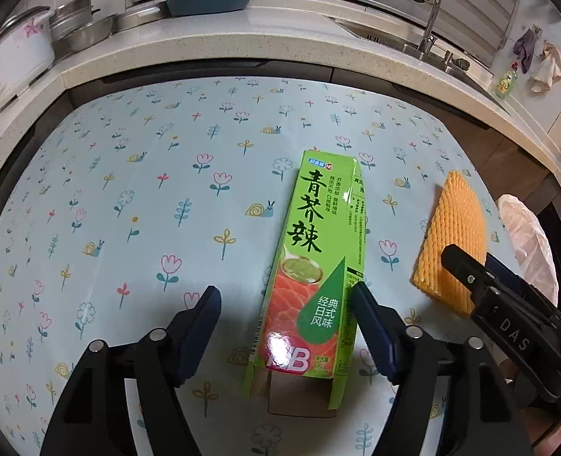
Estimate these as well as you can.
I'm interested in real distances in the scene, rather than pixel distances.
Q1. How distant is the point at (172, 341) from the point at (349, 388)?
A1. 10.0 centimetres

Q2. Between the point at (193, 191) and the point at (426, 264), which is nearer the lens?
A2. the point at (426, 264)

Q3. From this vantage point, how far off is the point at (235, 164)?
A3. 18.6 centimetres

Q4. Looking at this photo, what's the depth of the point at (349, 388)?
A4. 10.5 centimetres

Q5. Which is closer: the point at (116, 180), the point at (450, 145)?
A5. the point at (116, 180)

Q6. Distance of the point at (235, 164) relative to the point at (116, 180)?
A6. 11.2 centimetres

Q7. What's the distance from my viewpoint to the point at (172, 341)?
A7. 6.8 centimetres

